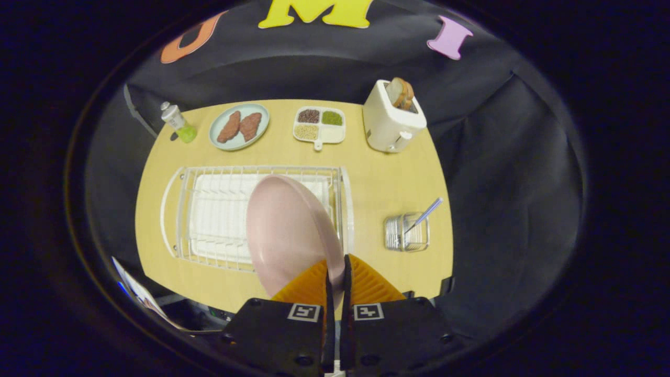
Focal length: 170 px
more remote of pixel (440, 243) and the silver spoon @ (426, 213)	Pixel (440, 243).
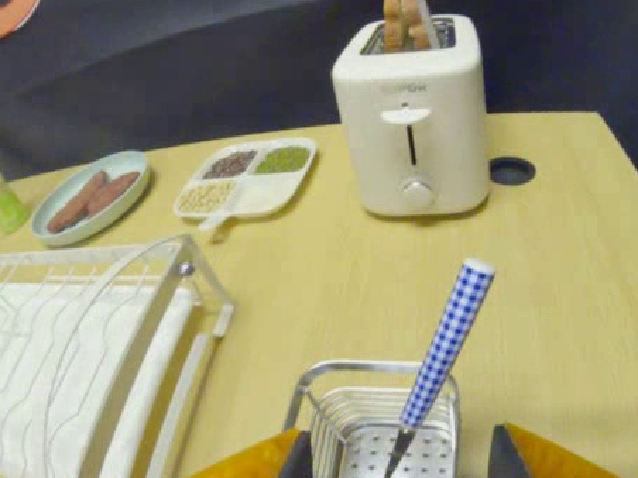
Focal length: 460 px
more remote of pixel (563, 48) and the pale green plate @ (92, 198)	The pale green plate @ (92, 198).
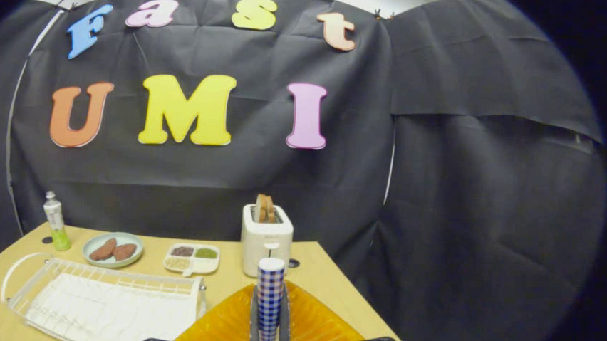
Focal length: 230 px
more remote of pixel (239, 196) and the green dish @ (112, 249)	Pixel (239, 196).
